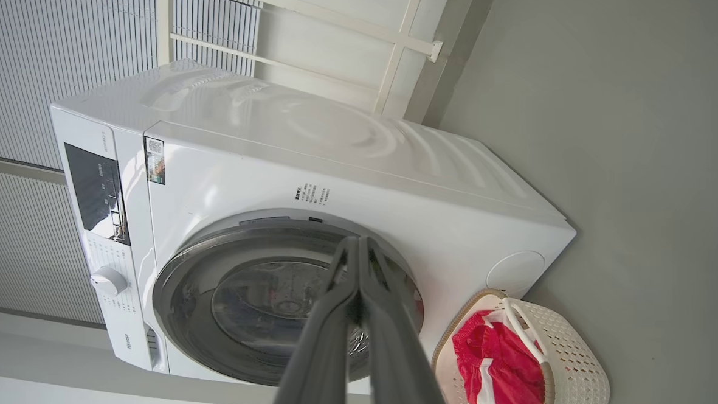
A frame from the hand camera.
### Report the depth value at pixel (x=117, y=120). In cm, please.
It's about 39.0 cm away.

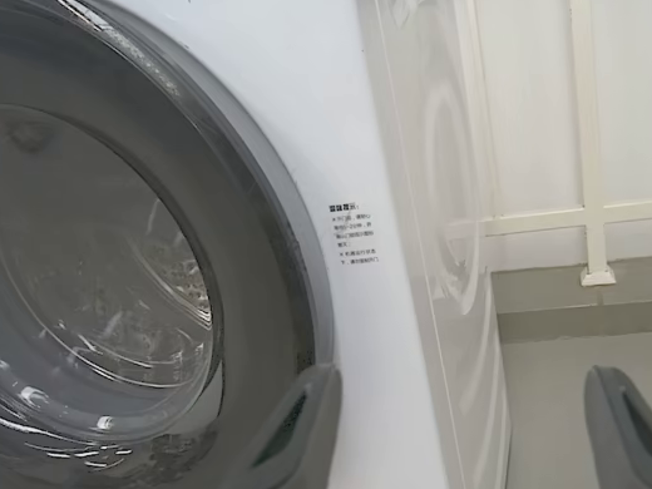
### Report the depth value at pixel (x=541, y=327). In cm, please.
It's about 132.0 cm away.

